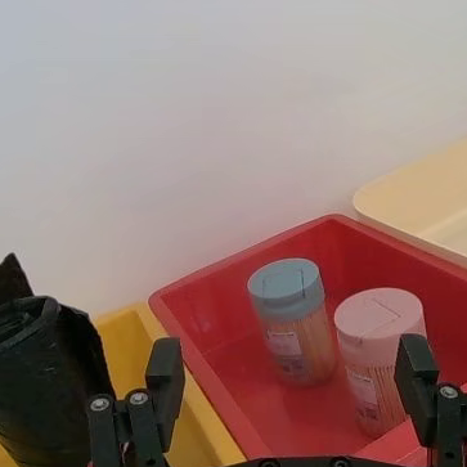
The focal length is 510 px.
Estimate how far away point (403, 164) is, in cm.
52.5
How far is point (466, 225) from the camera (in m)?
0.508
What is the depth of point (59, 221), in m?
0.395
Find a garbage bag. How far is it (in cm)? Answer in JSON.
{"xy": [32, 389], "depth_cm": 19.1}
